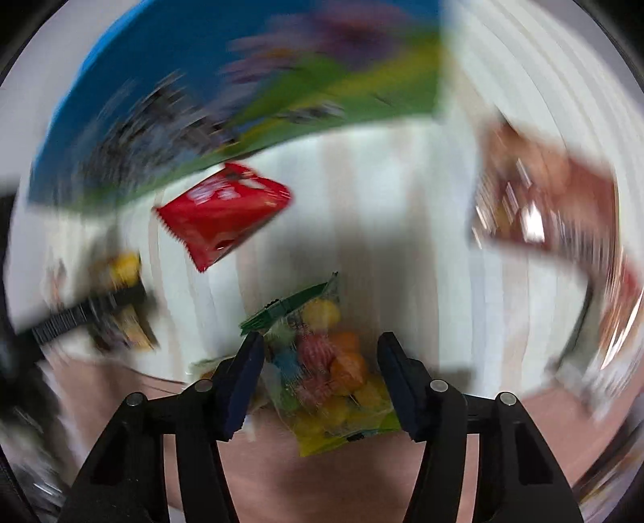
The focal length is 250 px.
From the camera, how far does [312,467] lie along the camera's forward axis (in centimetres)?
11.8

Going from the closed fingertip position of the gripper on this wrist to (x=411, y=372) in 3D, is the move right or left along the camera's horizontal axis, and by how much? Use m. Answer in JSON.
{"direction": "right", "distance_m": 0.030}

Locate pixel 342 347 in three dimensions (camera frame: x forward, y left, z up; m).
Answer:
(0.098, -0.009, -0.031)

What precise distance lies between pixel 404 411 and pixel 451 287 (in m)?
0.055

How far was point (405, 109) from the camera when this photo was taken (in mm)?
98

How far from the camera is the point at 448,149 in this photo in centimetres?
9.3

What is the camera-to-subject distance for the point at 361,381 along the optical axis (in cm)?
9.6

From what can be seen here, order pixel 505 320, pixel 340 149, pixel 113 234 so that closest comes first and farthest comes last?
1. pixel 505 320
2. pixel 340 149
3. pixel 113 234

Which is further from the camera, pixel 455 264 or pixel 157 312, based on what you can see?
pixel 157 312

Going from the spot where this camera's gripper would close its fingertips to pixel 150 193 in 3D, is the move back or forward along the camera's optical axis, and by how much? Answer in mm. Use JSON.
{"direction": "forward", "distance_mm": 27}

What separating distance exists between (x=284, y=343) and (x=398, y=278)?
0.056 m

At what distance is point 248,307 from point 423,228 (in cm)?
9.6

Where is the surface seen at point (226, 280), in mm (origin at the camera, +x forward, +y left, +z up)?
(134, 53, -5)

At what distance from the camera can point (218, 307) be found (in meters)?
0.136

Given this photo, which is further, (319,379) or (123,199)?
(123,199)

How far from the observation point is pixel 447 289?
95 mm

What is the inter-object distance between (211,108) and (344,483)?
0.217m

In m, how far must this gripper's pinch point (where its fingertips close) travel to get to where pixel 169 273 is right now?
0.113

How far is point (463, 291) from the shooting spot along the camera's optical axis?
9.2 cm

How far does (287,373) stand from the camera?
0.329 ft

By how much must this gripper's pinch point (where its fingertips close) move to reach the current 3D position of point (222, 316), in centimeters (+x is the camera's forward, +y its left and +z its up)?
(0.6, 5.8, 1.1)

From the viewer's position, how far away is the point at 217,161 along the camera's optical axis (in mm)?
136

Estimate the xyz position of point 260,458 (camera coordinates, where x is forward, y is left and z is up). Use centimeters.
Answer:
(12.9, 4.0, -12.6)

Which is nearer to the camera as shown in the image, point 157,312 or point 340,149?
point 340,149

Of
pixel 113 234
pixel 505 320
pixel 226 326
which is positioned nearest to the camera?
pixel 505 320

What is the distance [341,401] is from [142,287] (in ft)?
0.550

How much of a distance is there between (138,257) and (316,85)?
178 millimetres
